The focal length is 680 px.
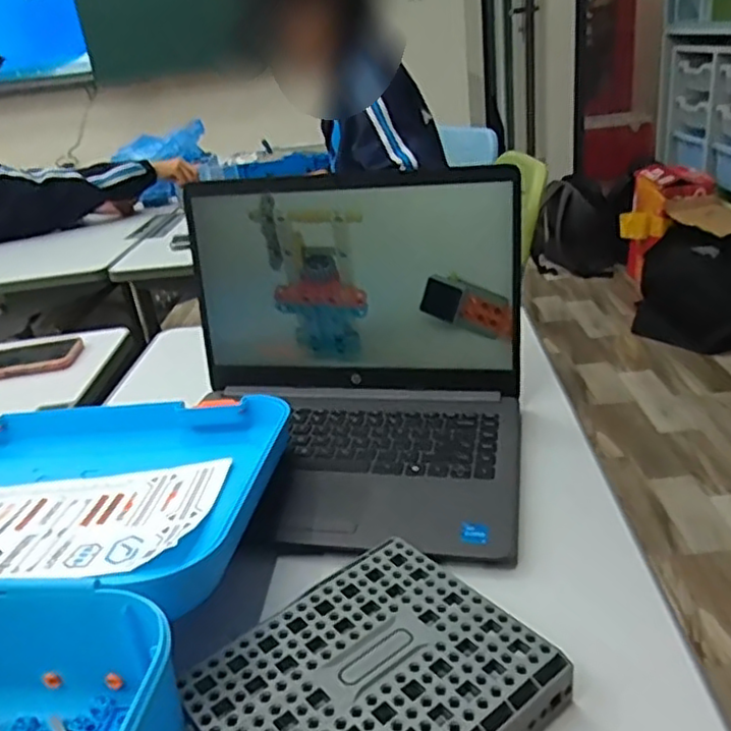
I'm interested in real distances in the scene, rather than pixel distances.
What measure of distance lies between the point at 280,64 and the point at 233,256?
0.963m

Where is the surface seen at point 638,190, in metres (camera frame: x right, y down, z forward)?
(0.913, -0.583, 2.278)

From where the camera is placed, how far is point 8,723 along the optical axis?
0.382m

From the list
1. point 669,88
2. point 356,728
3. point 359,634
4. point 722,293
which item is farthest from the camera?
point 669,88

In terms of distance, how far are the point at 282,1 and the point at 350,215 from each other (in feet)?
2.892

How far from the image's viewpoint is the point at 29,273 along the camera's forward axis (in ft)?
5.208

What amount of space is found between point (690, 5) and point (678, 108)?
12.30 inches

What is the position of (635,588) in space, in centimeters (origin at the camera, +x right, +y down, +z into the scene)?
(17.2, 14.3, 43.5)

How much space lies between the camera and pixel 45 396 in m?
0.784

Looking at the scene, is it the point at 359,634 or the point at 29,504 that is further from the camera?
the point at 29,504

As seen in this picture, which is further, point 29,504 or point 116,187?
point 116,187

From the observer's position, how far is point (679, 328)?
82.13 inches

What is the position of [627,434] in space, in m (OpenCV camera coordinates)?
(0.625, 0.164, 1.627)

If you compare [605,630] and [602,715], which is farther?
[605,630]

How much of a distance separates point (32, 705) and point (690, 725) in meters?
0.359

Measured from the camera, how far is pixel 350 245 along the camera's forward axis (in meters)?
0.638

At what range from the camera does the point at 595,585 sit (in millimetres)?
441

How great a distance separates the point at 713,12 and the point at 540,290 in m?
1.020

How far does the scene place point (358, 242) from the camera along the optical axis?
2.082ft

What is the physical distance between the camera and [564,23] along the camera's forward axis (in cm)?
251.2

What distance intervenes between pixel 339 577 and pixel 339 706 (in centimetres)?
9.2

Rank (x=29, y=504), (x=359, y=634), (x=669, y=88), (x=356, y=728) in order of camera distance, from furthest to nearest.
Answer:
1. (x=669, y=88)
2. (x=29, y=504)
3. (x=359, y=634)
4. (x=356, y=728)

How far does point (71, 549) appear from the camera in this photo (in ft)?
1.521
